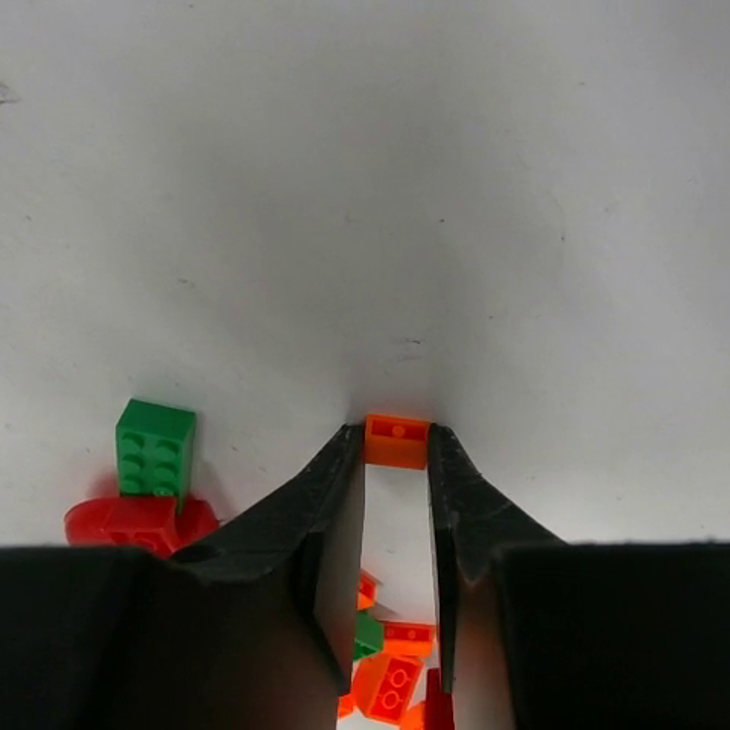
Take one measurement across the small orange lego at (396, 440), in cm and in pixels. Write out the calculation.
Real size ≈ 1.1 cm
Opposite edges: (394, 465), (398, 418)
Apparent size = √((398 − 394)² + (465 − 418)²) = 47 px
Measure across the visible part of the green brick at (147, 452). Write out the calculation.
Real size ≈ 1.7 cm
Opposite edges: (117, 446), (190, 461)
Apparent size = √((190 − 117)² + (461 − 446)²) = 75 px
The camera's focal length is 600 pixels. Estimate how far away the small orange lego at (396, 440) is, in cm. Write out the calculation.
Depth = focal length × real size / apparent size = 600 × 1.1 / 47 = 14.0 cm
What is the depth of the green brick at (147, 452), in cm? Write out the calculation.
Depth = focal length × real size / apparent size = 600 × 1.7 / 75 = 13.6 cm
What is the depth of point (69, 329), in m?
0.128
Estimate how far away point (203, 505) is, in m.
0.167
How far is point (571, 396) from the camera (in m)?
0.139
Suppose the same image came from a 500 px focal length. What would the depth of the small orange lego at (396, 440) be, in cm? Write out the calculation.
Depth = focal length × real size / apparent size = 500 × 1.1 / 47 = 11.7 cm
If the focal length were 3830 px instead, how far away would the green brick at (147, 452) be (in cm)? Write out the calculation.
Depth = focal length × real size / apparent size = 3830 × 1.7 / 75 = 86.8 cm
